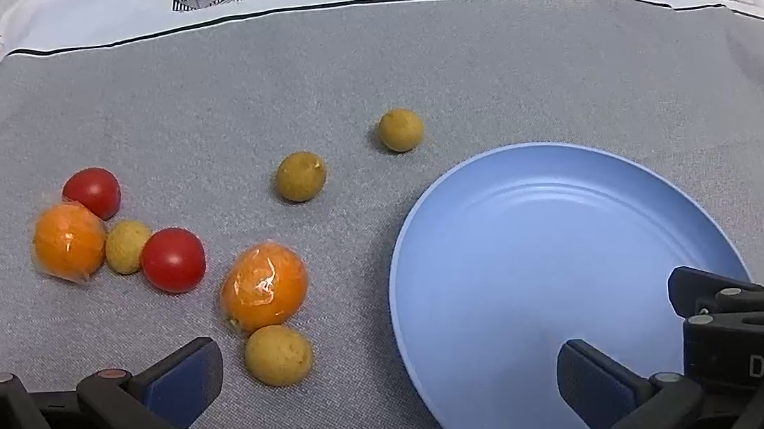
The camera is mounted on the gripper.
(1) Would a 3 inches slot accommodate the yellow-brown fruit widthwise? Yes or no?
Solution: yes
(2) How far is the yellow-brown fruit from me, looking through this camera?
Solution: approximately 8.0 inches
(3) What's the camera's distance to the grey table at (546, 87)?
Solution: approximately 14.3 inches
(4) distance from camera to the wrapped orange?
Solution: approximately 8.5 inches
